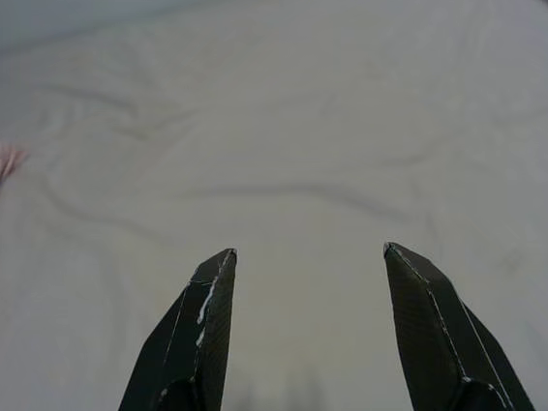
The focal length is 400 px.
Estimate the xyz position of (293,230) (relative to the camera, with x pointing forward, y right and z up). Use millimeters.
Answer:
(433, 22, -27)

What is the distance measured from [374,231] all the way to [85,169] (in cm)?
43.1

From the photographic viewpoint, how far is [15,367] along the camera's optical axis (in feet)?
1.370

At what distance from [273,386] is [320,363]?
0.044m

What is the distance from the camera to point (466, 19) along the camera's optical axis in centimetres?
61.9

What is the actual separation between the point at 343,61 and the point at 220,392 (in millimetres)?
608

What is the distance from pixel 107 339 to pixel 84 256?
0.417 ft

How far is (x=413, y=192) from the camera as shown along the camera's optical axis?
0.428m

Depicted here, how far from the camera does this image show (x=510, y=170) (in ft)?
1.375

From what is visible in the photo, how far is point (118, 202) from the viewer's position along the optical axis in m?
0.527

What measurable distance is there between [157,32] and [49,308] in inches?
24.05

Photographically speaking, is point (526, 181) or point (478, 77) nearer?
point (526, 181)

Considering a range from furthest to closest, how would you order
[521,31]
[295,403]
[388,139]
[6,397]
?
[521,31] > [388,139] > [6,397] > [295,403]

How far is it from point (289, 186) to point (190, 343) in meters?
0.405

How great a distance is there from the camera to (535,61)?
1.716ft

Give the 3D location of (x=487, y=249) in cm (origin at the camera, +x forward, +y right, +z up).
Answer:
(36.9, 20.1, -4.1)

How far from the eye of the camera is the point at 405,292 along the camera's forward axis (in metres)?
0.096

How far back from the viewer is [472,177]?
16.70 inches

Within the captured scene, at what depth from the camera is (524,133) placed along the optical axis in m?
0.448

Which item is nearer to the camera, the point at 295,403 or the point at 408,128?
the point at 295,403

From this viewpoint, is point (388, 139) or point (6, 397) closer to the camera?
point (6, 397)

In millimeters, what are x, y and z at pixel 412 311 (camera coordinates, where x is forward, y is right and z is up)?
(91, 32, -24)

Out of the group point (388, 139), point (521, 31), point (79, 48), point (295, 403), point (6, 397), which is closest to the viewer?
point (295, 403)
